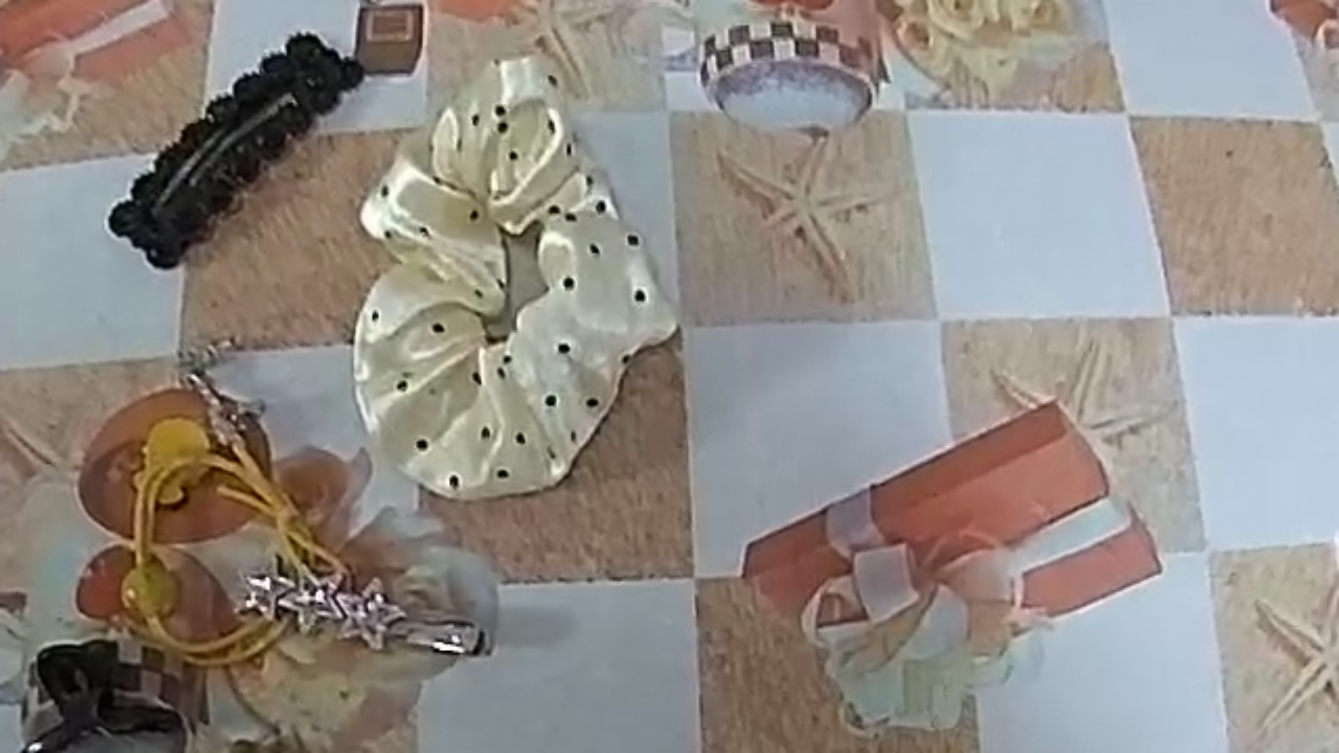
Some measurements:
Input: How broad is the cream scrunchie in centimetres?
Output: The estimated width of the cream scrunchie is 7.2 cm.
Input: Depth of the cream scrunchie from the viewer in centimetres?
Output: Measured from the camera, the cream scrunchie is 31.2 cm away.
